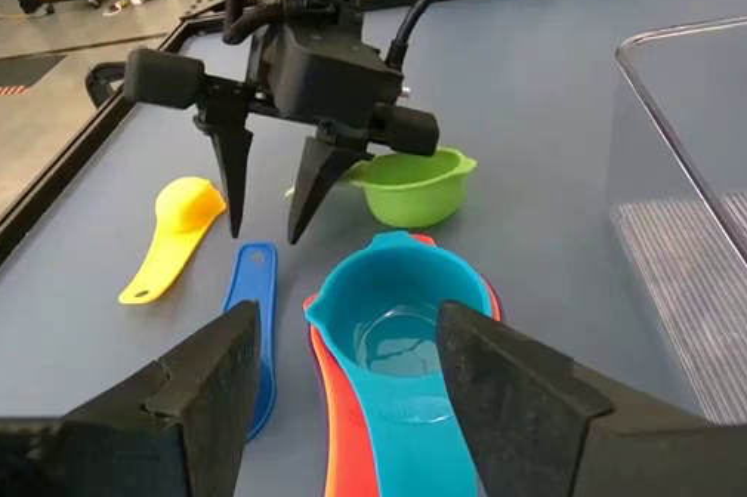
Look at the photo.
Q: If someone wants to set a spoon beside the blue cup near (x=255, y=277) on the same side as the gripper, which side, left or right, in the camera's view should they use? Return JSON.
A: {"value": "right"}
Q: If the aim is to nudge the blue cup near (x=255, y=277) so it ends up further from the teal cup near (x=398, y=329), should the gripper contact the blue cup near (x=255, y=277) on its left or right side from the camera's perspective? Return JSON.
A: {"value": "right"}
